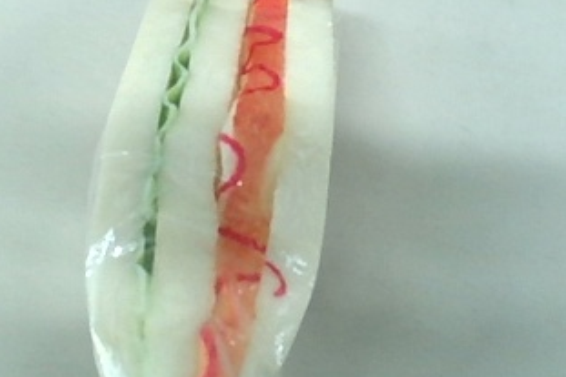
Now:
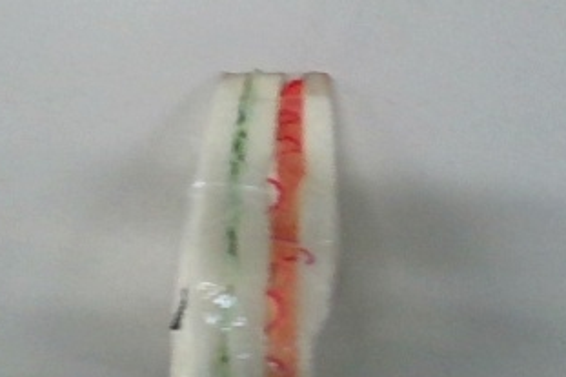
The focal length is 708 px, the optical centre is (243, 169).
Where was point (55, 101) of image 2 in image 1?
[32, 117]
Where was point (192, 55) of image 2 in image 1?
hidden
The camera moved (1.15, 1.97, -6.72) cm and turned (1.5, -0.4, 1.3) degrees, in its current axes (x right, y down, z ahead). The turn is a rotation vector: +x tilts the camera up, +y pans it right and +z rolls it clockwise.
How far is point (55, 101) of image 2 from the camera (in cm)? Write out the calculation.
Match in image 1: (32, 117)
Lens distortion: small
With the camera's turn undone = (32, 117) rotated by (-1.5, 0.4, -1.3) degrees = (37, 140)
Disparity in y = 140 - 101 = 39 px
Pixels from centre = 140 - 169 = -29 px
Depth = (focal length * move down - pixels from centre * move ahead) / disparity = (708 * 1.97 - (-29) * (-6.72)) / 39 = (1394.76 - 194.88) / 39 = 1199.88 / 39 = 30.8 cm
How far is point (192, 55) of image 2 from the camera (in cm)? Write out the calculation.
Match in image 1: hidden, so can't triangulate
Depth by eye ≈ 30.1 cm
